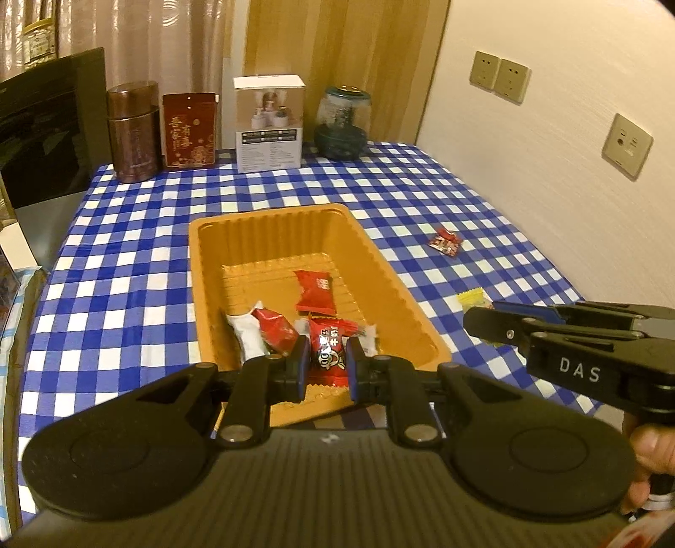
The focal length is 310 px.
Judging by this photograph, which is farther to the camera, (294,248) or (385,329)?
(294,248)

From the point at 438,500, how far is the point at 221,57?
1.57 meters

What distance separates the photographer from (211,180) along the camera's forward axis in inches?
22.48

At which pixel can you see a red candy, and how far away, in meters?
[327, 350], 0.147 meters

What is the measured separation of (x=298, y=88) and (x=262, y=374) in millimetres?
565

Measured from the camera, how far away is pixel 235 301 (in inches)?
14.42

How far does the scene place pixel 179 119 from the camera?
509 millimetres

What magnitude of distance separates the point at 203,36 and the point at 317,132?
0.99 m

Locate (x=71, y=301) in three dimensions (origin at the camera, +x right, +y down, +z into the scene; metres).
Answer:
(-0.335, 0.046, 0.305)

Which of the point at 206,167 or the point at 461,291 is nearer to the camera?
the point at 461,291

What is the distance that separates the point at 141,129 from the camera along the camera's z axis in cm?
47.8

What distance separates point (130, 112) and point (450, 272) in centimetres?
63.0

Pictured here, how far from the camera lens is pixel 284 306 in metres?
0.37

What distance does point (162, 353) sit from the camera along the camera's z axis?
0.29m

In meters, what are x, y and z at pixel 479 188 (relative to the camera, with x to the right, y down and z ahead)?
(0.366, -0.189, 0.682)

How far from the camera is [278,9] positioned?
19.48 inches

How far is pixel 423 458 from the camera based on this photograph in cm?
5.1

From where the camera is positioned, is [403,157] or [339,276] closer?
[339,276]
